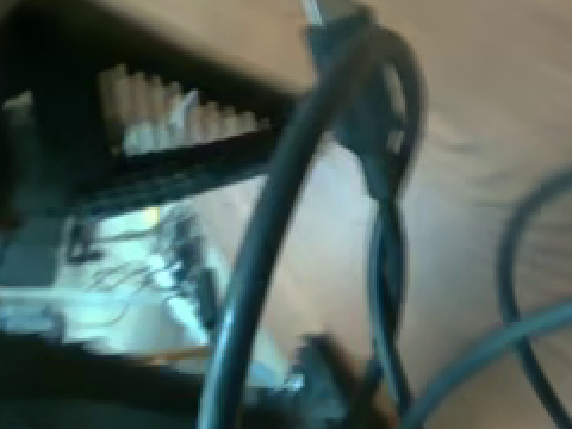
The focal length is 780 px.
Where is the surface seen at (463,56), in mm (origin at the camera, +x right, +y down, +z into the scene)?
(116, -104, 526)

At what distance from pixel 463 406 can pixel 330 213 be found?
8.23 inches

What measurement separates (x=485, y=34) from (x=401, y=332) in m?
0.208

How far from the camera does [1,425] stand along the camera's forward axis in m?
0.105

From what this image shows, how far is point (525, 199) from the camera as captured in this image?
46.8 cm

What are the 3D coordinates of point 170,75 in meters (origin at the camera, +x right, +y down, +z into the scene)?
(-0.028, -0.034, 0.188)

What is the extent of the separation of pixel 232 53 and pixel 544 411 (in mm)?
525

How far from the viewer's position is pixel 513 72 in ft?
1.590

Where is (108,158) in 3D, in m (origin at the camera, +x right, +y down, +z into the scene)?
(-0.048, -0.015, 0.206)

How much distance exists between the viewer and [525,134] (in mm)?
473

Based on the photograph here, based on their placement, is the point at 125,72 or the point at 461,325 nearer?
the point at 125,72

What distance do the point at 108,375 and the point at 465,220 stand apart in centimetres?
42.4

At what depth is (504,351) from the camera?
461mm

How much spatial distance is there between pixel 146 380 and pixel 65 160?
0.110m

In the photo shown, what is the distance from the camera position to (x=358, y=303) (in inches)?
23.68

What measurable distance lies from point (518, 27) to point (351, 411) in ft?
0.922

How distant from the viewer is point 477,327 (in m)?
0.492

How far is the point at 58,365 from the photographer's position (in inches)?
4.25

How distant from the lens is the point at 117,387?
4.31 inches
